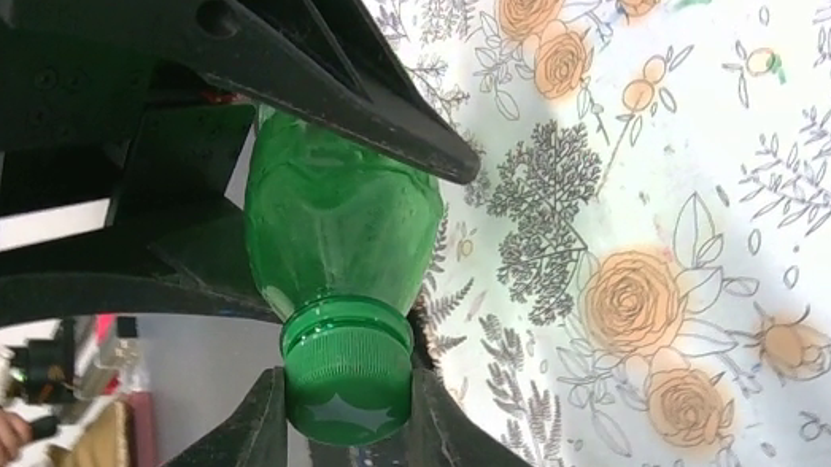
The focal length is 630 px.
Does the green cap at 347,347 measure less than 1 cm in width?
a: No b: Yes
a
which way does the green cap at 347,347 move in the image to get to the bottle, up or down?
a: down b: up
b
